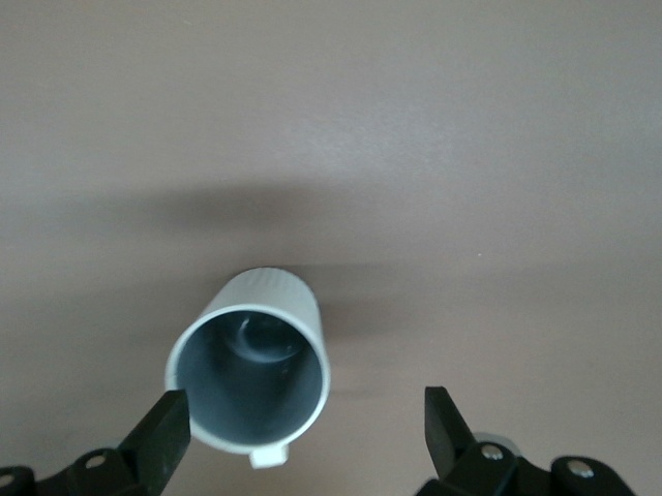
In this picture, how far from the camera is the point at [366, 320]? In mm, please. 303
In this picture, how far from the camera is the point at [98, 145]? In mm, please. 268
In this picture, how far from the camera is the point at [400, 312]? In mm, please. 303
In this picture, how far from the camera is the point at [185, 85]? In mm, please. 264
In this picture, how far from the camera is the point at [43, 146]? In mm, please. 266
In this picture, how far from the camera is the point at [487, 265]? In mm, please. 299
